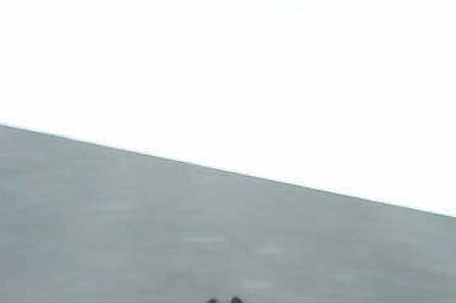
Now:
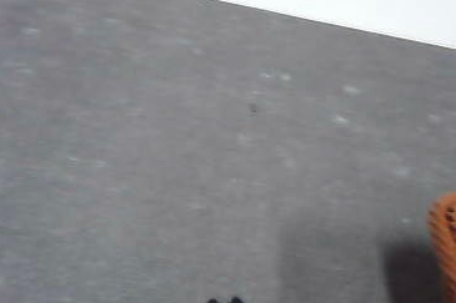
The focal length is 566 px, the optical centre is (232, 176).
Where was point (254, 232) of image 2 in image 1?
out of view
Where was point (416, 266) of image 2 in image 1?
out of view
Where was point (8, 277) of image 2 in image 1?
out of view
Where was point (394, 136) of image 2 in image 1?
[298, 299]
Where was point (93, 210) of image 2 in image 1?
out of view
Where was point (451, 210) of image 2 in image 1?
out of view
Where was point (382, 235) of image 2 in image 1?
out of view
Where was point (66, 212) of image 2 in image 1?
out of view
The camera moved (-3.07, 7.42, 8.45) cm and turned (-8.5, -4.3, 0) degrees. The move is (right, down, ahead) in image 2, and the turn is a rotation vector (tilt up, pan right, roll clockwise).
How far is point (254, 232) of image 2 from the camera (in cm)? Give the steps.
Match in image 1: out of view, so can't triangulate
Depth ~ 34.8 cm
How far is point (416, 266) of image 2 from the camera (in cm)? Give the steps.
Match in image 1: out of view, so can't triangulate
Depth ~ 35.2 cm
